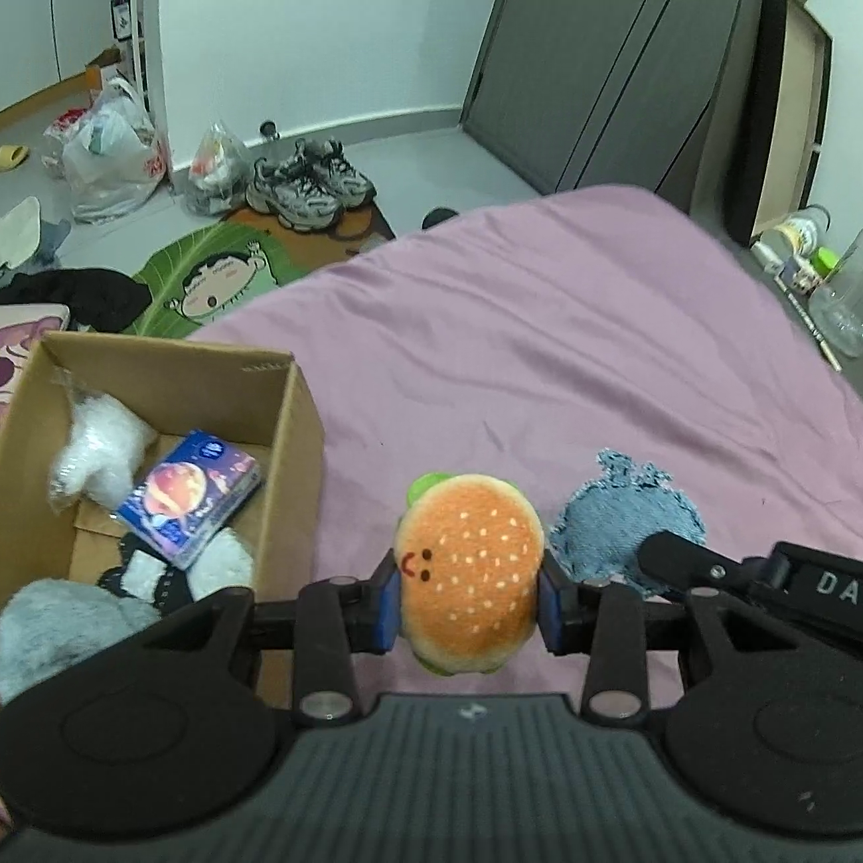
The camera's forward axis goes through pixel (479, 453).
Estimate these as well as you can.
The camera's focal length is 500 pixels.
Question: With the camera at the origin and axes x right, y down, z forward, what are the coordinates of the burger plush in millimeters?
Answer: (0, 32, 122)

